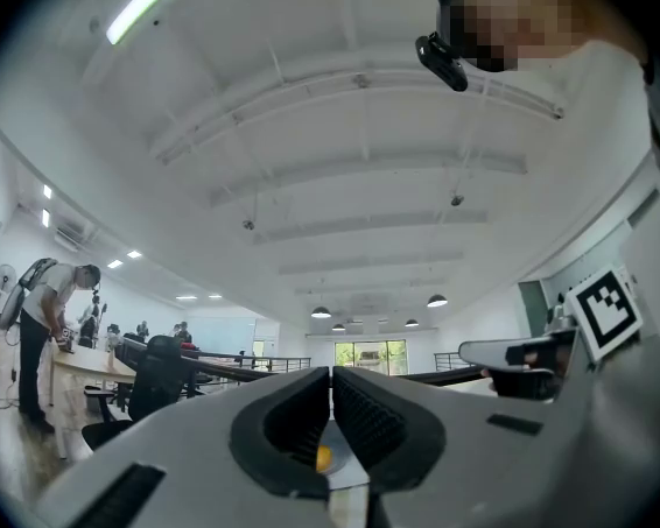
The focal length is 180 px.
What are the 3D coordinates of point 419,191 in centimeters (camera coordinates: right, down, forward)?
(163.4, -135.1, 294.9)

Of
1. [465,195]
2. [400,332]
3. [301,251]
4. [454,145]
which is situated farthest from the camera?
[400,332]

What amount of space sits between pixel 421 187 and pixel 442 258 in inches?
100.81

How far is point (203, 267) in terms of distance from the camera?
2878mm

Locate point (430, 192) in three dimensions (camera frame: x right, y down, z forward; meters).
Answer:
(1.872, -1.351, 2.936)

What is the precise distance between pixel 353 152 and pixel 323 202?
113.9cm

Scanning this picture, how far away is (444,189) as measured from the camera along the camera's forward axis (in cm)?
282.5

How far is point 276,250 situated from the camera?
453.7cm

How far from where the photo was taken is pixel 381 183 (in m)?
2.862

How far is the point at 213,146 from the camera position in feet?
6.645

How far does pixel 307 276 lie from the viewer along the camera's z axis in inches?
219.50

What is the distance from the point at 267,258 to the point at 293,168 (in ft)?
9.459

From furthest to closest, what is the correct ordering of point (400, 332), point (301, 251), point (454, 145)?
point (400, 332) > point (301, 251) > point (454, 145)

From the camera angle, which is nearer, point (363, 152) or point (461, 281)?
point (363, 152)

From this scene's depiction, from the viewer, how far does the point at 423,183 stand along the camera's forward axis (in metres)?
2.775

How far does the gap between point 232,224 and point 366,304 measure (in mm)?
5553

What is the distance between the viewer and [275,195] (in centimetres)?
308.2

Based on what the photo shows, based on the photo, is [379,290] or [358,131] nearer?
[358,131]

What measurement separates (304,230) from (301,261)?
1.332m

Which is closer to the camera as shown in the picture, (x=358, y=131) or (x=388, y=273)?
(x=358, y=131)

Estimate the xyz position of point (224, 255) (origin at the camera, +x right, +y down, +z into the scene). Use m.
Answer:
(-2.257, -0.202, 3.430)

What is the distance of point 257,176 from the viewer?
8.647 ft

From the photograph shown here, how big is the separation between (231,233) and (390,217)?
351.7 cm
